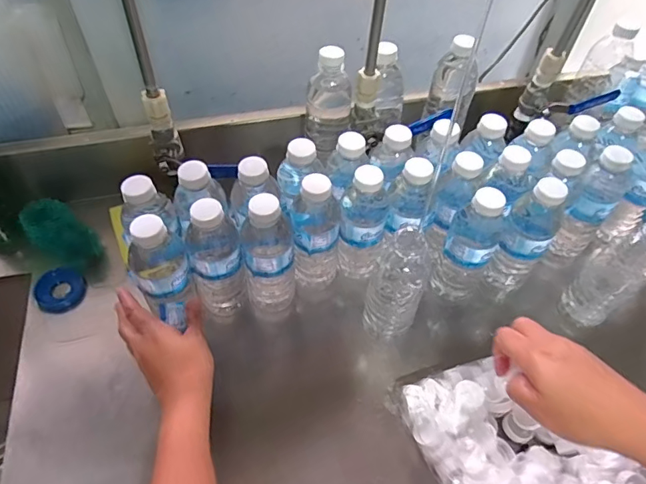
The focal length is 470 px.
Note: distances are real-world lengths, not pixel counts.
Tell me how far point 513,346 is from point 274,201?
0.842ft

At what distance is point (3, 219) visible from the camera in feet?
2.041

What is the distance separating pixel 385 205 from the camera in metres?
0.545

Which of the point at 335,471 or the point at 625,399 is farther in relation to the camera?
the point at 335,471

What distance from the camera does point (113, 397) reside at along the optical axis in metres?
0.521

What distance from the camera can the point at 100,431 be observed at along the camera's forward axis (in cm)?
49.8

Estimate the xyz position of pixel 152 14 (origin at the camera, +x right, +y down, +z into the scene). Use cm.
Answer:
(-23.8, -31.8, 65.4)

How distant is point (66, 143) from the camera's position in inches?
25.44

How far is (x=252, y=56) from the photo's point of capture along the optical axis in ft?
2.351

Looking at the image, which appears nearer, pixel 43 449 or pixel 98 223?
pixel 43 449

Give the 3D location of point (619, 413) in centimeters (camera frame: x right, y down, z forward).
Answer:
(20.9, 12.1, 32.9)

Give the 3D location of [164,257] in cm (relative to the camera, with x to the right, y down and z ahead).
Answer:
(-16.0, 1.6, 47.1)

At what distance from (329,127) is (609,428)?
47.7 cm

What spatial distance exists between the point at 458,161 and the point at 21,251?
0.604 metres

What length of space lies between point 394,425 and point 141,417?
277 millimetres

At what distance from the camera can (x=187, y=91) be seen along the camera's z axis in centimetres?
71.3

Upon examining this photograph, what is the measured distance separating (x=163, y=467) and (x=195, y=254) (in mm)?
208

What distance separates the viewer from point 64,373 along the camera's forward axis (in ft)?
1.732

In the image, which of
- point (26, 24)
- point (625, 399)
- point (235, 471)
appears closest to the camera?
point (625, 399)

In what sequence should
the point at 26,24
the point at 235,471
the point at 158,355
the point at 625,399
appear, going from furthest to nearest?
the point at 26,24
the point at 235,471
the point at 158,355
the point at 625,399

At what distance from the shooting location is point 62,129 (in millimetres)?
693

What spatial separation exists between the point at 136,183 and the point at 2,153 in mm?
258
